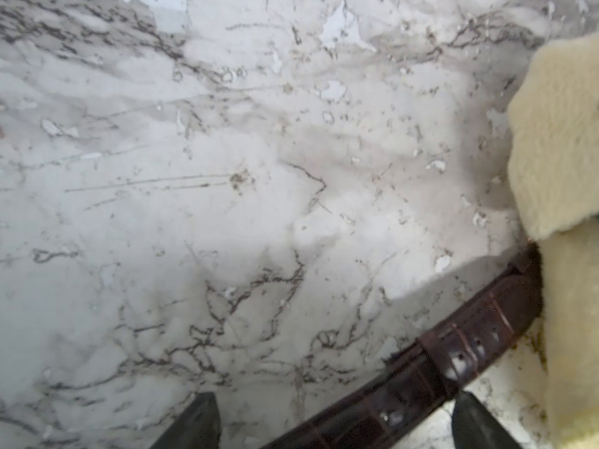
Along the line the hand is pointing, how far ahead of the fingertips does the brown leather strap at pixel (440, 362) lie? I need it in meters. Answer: 0.010 m more.
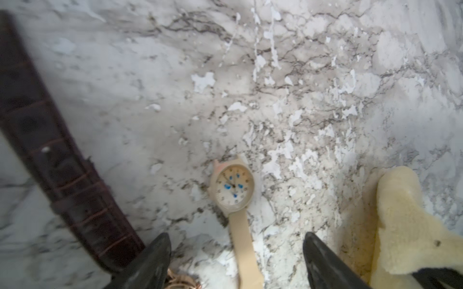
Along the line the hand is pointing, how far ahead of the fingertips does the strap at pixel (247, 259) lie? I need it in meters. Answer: 0.012 m more.
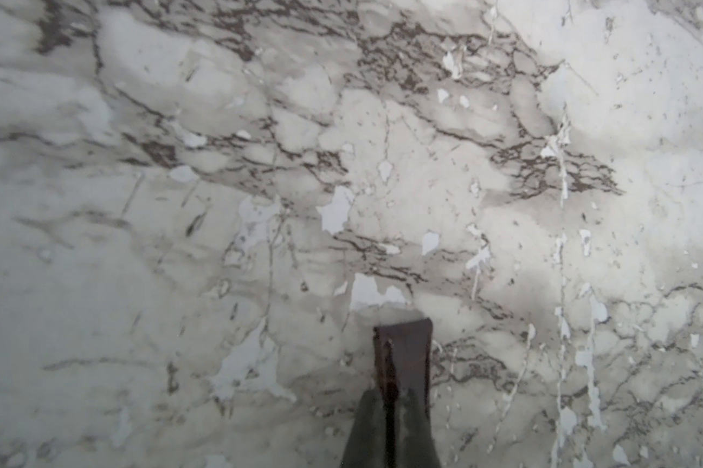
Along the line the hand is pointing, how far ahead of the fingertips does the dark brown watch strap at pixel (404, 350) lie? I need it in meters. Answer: 0.008 m more.
